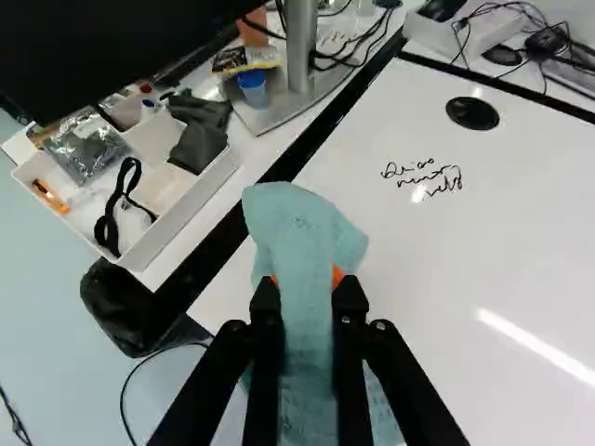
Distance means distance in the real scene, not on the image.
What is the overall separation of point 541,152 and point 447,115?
0.154 metres

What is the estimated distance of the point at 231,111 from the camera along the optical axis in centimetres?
47.7

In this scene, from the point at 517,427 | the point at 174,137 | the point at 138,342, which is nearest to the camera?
the point at 517,427

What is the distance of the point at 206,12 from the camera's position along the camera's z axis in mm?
278

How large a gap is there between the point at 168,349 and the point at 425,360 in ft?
3.542

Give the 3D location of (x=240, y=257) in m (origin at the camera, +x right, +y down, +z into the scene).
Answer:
(-0.081, 0.032, 0.272)

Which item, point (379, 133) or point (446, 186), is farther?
point (379, 133)

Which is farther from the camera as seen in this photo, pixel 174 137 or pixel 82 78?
pixel 174 137

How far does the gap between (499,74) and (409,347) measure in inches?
21.42

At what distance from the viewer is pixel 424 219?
29.3 cm

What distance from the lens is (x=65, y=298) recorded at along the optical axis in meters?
1.046

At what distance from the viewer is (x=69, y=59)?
7.92 inches

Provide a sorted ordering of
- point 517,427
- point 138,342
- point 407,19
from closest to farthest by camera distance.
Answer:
1. point 517,427
2. point 407,19
3. point 138,342

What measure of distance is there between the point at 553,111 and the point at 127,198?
752 millimetres

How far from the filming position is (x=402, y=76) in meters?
0.432

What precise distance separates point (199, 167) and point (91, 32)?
179 millimetres

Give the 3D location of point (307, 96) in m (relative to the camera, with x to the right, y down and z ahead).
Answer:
(0.002, -0.295, 0.477)

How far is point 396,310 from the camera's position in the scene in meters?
0.242

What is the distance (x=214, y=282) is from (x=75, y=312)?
1.282 meters

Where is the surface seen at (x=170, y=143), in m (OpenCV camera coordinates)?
(-0.236, -0.154, 0.382)

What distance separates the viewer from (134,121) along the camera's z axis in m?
0.351

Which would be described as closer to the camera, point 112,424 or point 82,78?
point 82,78

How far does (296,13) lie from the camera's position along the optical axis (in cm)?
34.8
